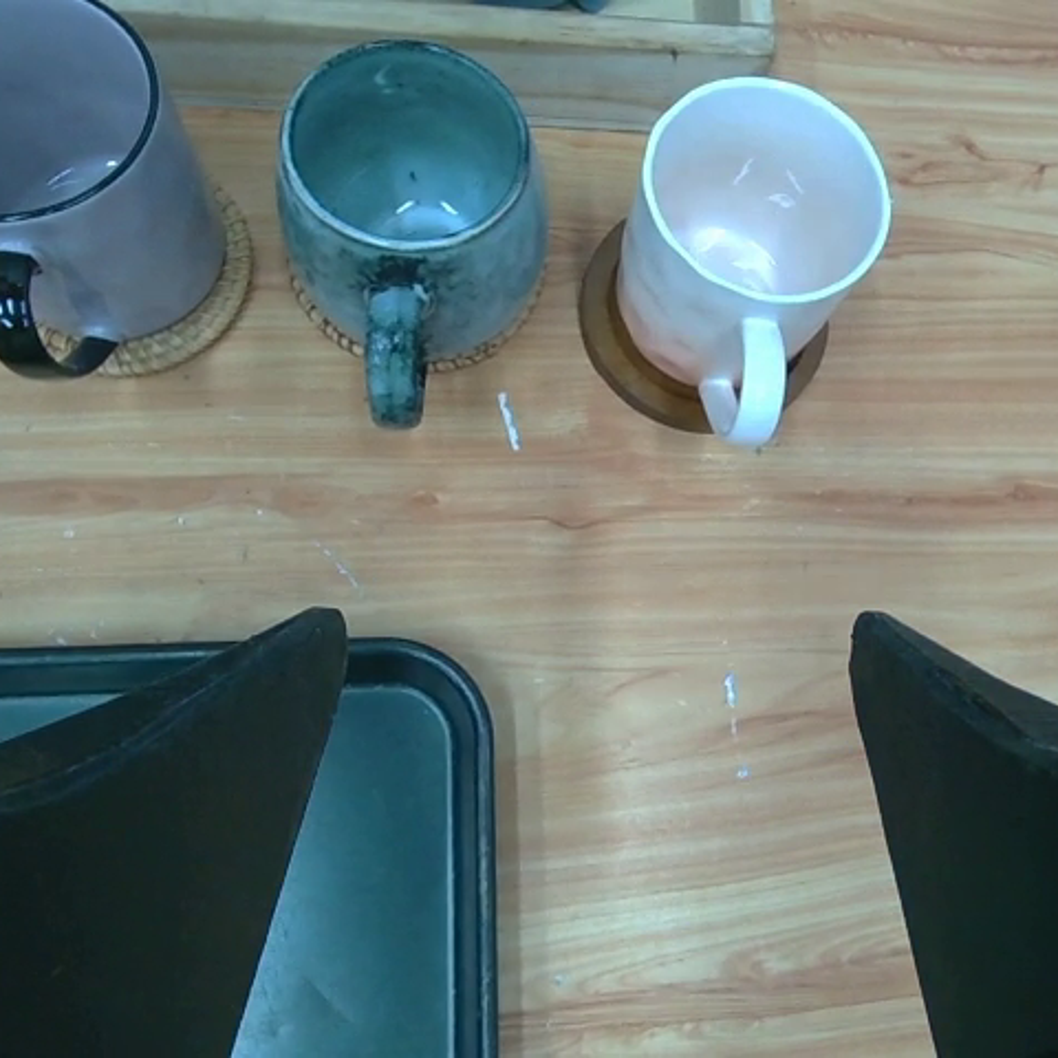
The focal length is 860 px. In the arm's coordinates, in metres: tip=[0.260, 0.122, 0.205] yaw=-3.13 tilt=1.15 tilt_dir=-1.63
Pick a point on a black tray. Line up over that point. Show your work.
Black tray: at (380, 948)
Going straight down, the gripper lands at: (542, 710)
Offset right in the picture ≈ -0.055 m
Offset up in the picture ≈ -0.083 m
Picture right, in the arm's axes = (cos(yaw), sin(yaw)) = (cos(-3.13), sin(-3.13)) = (-1.000, -0.012)
Picture up, in the arm's axes = (-sin(yaw), cos(yaw)) = (0.012, -1.000)
Move = offset right × picture right + offset up × picture up = -0.055 × (-1.000, -0.012) + (-0.083) × (0.012, -1.000) = (0.054, 0.084) m
Target = tip + move = (0.260, 0.122) + (0.054, 0.084) = (0.314, 0.206) m
Distance to move = √(0.054² + 0.084²) = 0.100 m
Lined up before moving (within 0.02 m)? 0.100 ≥ 0.02, so no
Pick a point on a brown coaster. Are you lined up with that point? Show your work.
Brown coaster: at (649, 391)
Going straight down, the gripper lands at: (542, 710)
Offset right in the picture ≈ 0.040 m
Offset up in the picture ≈ 0.130 m
Picture right, in the arm's axes = (cos(yaw), sin(yaw)) = (cos(-3.13), sin(-3.13)) = (-1.000, -0.012)
Picture up, in the arm's axes = (-sin(yaw), cos(yaw)) = (0.012, -1.000)
Move = offset right × picture right + offset up × picture up = 0.040 × (-1.000, -0.012) + 0.130 × (0.012, -1.000) = (-0.038, -0.130) m
Target = tip + move = (0.260, 0.122) + (-0.038, -0.130) = (0.222, -0.008) m
Distance to move = √((-0.038)² + (-0.130)²) = 0.135 m
Lined up (within 0.02 m)? 0.135 ≥ 0.02, so no
